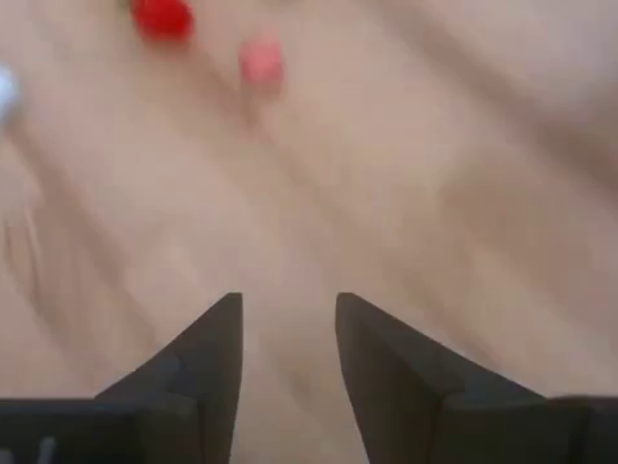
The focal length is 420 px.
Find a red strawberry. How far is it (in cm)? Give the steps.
Pixel: (169, 23)
Opposite edges: (135, 20), (192, 20)
Apparent size = 192 - 135 = 57 px
Real size: about 4.0 cm
Distance from the camera = focal length * real size / apparent size = 420 * 4.0 / 57 = 29.5 cm
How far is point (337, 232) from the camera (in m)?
0.256
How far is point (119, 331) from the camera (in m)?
0.249
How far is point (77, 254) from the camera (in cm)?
26.3
